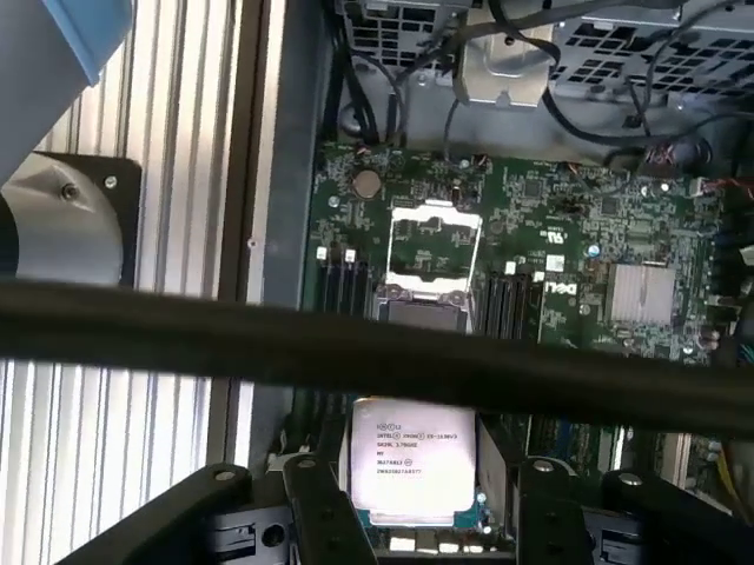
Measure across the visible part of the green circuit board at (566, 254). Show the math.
Physical size ≈ 30.4 cm
Endpoints: (310, 222), (709, 273)
Size in pixels = sqrt((709 - 310)^2 + (273 - 222)^2) = 402 px
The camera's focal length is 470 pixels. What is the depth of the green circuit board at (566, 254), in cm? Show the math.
Distance from the camera = focal length * physical size / size in pixels = 470 * 30.4 / 402 = 35.5 cm
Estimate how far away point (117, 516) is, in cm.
38.5
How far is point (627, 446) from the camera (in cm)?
34.9
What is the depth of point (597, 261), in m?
0.346
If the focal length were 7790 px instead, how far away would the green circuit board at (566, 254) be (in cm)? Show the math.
Distance from the camera = focal length * physical size / size in pixels = 7790 * 30.4 / 402 = 589.1 cm
